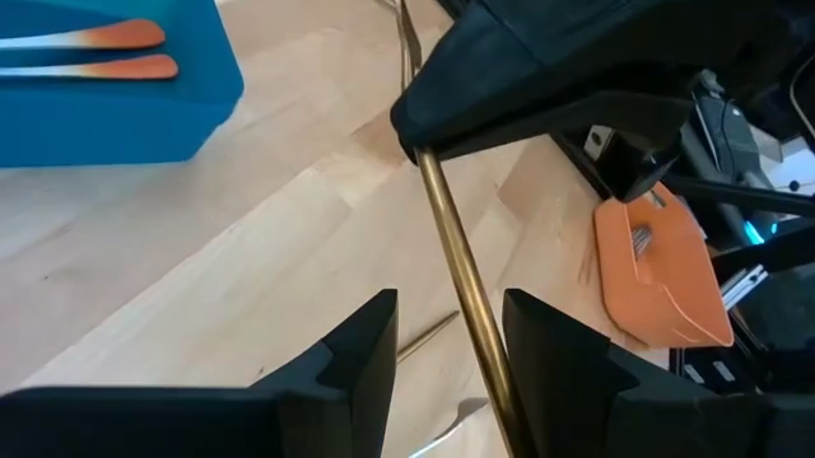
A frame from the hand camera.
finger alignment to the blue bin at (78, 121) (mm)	left by 159 and up by 40
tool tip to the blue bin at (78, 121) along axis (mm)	91
